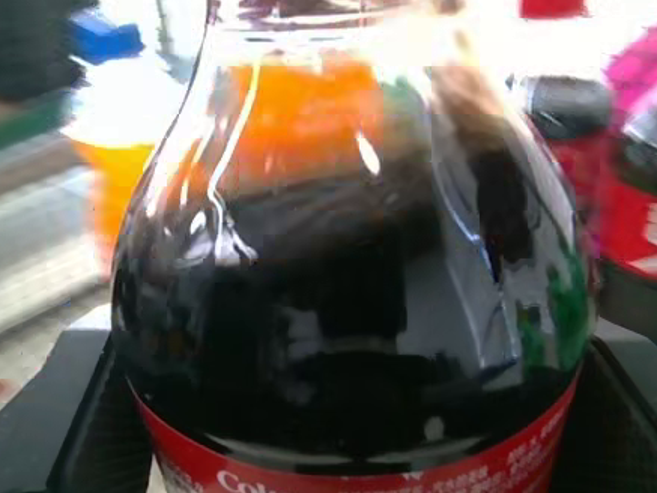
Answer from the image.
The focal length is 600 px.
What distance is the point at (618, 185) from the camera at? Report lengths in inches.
8.7 in

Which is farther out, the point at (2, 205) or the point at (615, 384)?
the point at (2, 205)

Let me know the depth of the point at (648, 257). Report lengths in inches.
8.6 in

